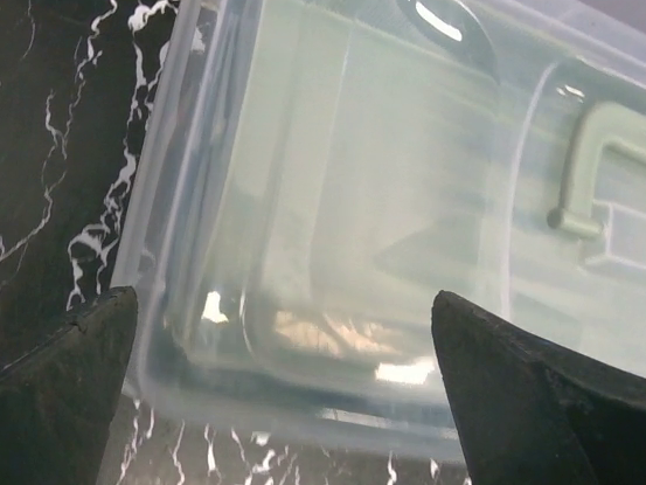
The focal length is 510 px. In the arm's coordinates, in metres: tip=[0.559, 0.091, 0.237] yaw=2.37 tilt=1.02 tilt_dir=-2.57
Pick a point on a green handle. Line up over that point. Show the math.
Green handle: pixel (617, 130)
Spot straight below the gripper: (179, 294)
Offset right in the image: about 0.148 m
Offset up in the image: about 0.069 m
Image right, in the arm's axes = (cos(yaw), sin(yaw)) = (cos(2.37), sin(2.37)) = (-0.717, 0.697)
Image up, in the arm's axes = (-sin(yaw), cos(yaw)) = (-0.697, -0.717)
Move = offset right * image right + offset up * image up = 0.148 * (-0.717, 0.697) + 0.069 * (-0.697, -0.717) = (-0.154, 0.054) m
Goal = tip + move = (0.559, 0.091) + (-0.154, 0.054) = (0.405, 0.145) m
Distance to move = sqrt((-0.154)^2 + 0.054^2) = 0.163 m
Already lined up (within 0.02 m)? 0.163 >= 0.02, so no
